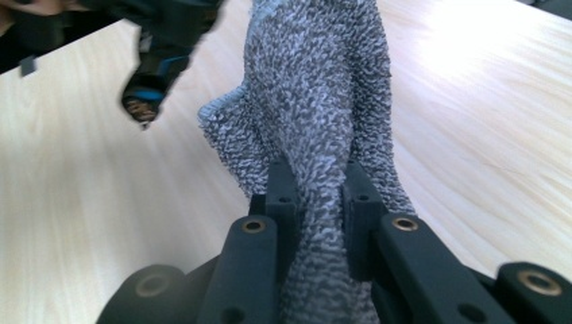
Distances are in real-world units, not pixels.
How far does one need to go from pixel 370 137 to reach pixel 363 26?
0.040m

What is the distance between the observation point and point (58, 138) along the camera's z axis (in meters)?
0.322

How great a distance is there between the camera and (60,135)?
32.5cm

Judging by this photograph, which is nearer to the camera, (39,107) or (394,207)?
(394,207)

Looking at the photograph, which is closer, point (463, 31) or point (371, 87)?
point (371, 87)

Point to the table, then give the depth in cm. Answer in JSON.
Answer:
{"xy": [82, 218], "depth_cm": 25.7}

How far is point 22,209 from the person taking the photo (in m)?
0.274

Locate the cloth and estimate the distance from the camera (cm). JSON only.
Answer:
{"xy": [317, 122], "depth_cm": 8.9}

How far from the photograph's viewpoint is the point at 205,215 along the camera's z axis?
23.8cm

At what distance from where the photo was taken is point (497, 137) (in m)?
0.234

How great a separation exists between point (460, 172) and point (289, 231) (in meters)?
0.196

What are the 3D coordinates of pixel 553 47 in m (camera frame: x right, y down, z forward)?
(0.252, -0.107, 0.275)

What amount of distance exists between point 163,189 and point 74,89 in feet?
0.743

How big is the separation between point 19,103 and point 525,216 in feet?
1.792

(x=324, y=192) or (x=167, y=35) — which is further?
(x=167, y=35)

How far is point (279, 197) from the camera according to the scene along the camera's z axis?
7.9cm

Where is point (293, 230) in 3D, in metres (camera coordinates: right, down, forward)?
(0.002, 0.018, 0.078)

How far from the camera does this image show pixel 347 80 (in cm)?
9.4

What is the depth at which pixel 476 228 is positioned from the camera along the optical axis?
198 millimetres
